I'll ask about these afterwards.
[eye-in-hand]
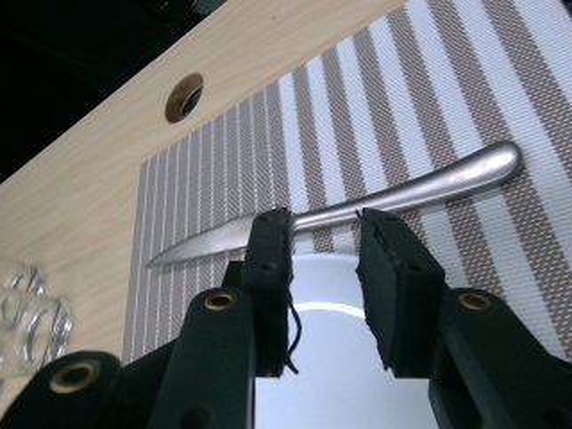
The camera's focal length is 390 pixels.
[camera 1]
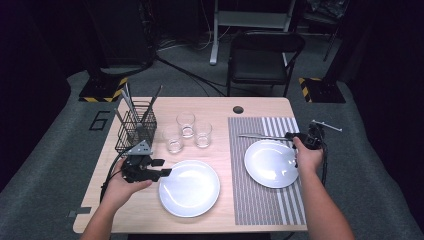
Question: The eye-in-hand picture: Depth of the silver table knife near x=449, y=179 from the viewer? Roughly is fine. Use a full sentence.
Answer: The silver table knife near x=449, y=179 appears at a camera distance of 166 mm.

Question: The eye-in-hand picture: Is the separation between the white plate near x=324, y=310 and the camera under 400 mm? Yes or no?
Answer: Yes.

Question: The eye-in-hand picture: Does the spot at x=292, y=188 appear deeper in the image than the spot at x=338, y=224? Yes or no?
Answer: Yes.

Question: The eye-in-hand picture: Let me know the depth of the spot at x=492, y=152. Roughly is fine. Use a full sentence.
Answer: Relative to the camera, the spot at x=492, y=152 sits at a depth of 158 mm.

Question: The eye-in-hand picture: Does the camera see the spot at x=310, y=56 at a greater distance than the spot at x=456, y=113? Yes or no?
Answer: Yes.

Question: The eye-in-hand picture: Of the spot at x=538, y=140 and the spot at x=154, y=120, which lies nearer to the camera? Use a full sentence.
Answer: Of the spot at x=538, y=140 and the spot at x=154, y=120, the one in front from the camera's view is the spot at x=538, y=140.

